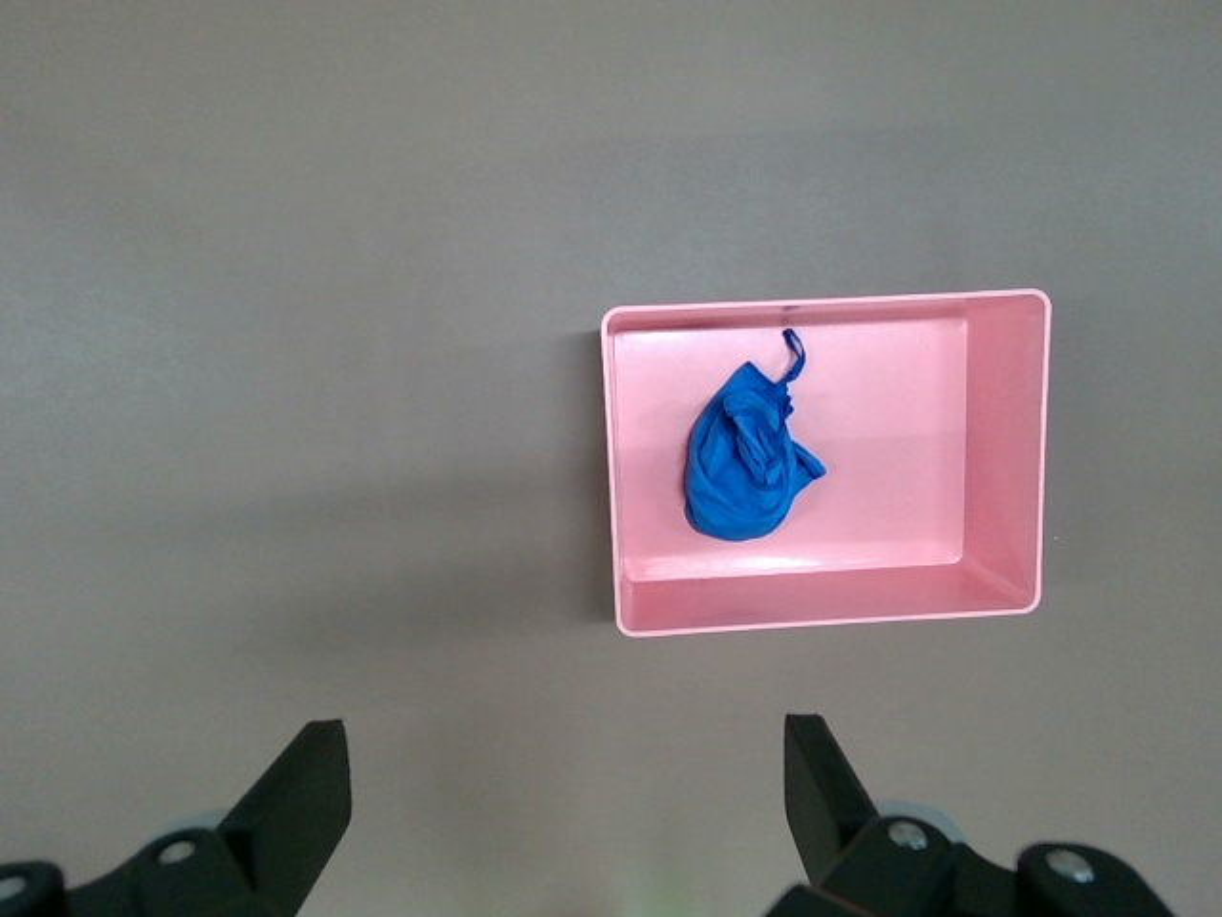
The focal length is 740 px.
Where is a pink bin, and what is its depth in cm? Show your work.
Position in the image: (1003, 459)
Endpoints: (610, 472), (1043, 454)
Apparent size = √((1043 - 610)² + (472 - 454)²) = 433 px
Physical size ≈ 33.1 cm
Depth = focal length × physical size / apparent size = 740 × 33.1 / 433 = 56.6 cm
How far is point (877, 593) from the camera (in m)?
0.596
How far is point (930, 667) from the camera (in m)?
0.651
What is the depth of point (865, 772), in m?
0.663
